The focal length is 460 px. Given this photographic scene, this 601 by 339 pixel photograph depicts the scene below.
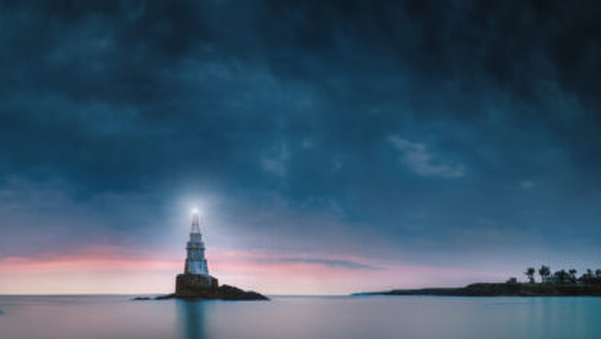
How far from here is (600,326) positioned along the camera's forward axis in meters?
60.0

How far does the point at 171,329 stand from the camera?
5170 cm

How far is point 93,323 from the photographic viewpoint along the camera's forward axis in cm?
5897

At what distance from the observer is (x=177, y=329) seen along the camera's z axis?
5181 cm
